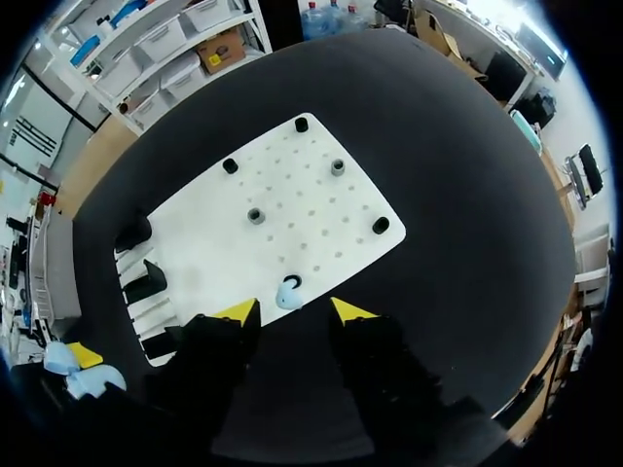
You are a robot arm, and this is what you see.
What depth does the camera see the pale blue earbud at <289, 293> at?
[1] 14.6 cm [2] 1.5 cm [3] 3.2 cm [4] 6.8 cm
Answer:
[1] 14.6 cm
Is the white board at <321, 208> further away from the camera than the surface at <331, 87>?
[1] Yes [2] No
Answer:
[2] No
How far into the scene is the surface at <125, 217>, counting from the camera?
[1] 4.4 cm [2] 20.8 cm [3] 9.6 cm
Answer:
[2] 20.8 cm
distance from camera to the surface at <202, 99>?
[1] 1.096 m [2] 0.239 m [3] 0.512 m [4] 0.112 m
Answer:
[2] 0.239 m
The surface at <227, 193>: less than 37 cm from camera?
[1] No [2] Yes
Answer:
[2] Yes
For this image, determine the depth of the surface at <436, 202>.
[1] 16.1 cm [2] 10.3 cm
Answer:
[1] 16.1 cm
